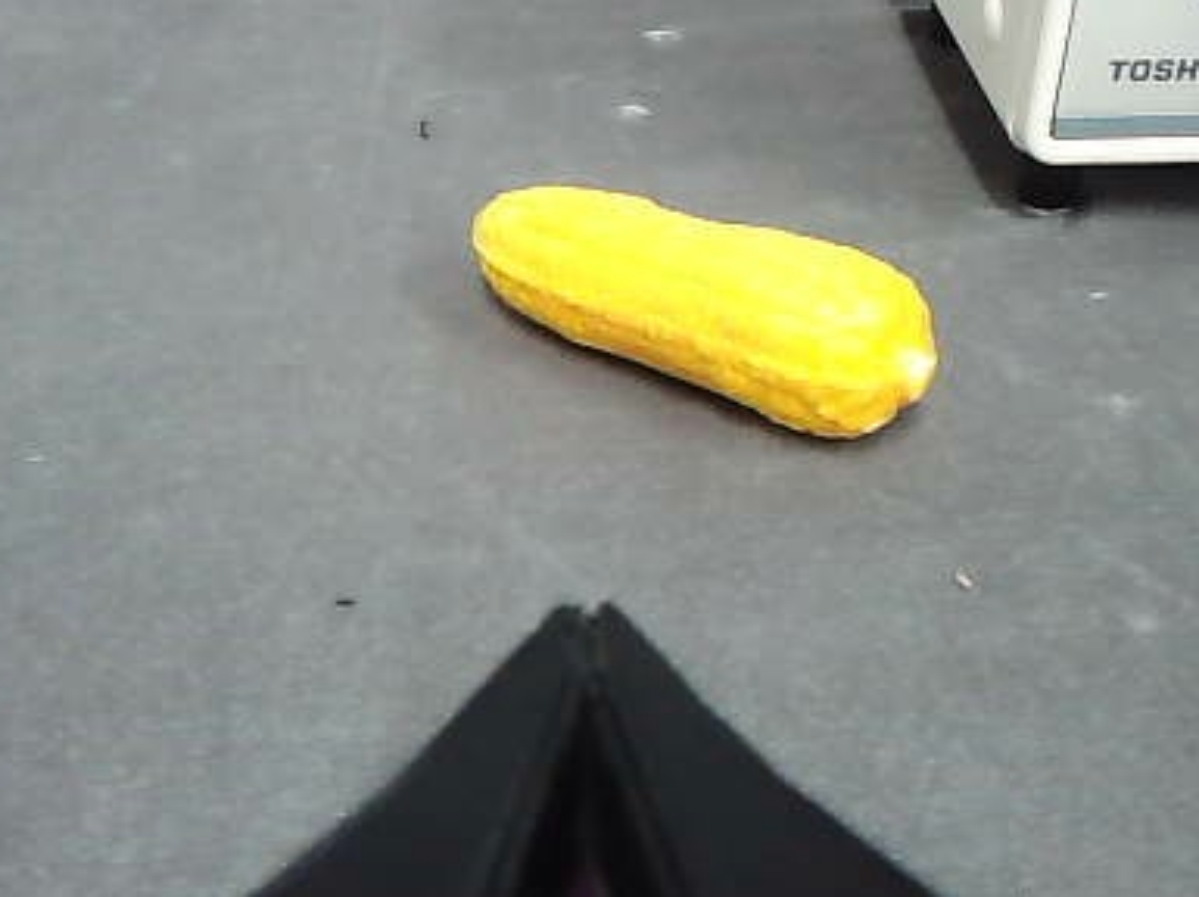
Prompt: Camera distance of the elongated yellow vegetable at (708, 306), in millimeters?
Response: Depth: 340mm.

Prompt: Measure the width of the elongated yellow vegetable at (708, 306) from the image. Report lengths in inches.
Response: I'd estimate 1.6in.

